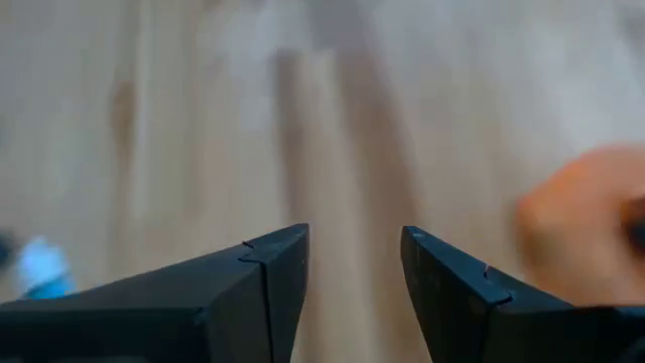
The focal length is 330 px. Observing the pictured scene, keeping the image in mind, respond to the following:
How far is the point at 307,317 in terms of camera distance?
0.179 meters

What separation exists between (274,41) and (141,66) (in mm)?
88

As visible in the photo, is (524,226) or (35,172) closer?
(35,172)

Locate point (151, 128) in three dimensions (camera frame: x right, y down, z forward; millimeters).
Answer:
(-108, -34, 198)

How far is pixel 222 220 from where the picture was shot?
0.188m

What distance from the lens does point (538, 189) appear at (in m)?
0.214

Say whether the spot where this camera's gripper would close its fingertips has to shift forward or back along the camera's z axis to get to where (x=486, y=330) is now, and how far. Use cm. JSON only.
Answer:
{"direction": "back", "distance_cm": 5.0}

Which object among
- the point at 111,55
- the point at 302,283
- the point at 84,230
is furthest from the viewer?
the point at 111,55

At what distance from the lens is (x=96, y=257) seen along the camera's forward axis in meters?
0.173

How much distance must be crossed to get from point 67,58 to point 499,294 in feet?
0.864

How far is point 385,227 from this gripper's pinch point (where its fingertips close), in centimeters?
9.4

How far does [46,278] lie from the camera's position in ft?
0.501

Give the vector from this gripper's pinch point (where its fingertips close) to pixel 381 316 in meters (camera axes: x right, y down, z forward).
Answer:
(0.019, 0.056, 0.075)

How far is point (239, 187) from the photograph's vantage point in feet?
0.640

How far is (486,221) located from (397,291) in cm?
7.5

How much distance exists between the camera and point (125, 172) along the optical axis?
7.42 inches

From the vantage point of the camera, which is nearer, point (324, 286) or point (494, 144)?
point (324, 286)

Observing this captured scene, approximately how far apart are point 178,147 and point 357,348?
0.155 metres

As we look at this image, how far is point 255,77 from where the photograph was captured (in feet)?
0.717

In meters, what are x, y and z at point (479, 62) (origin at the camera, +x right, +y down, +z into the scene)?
(0.115, -0.093, 0.249)

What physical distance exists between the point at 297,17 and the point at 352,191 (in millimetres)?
136

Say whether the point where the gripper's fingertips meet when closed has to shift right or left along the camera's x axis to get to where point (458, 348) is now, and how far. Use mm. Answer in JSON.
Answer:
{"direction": "right", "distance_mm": 17}

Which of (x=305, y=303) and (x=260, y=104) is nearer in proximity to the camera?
(x=305, y=303)

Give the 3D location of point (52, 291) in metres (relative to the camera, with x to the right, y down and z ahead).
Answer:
(-0.129, 0.051, 0.151)

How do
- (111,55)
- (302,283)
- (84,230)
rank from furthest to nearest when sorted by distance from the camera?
(111,55) → (84,230) → (302,283)

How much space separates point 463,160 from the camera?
221 mm

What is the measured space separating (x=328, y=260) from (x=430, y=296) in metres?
0.111
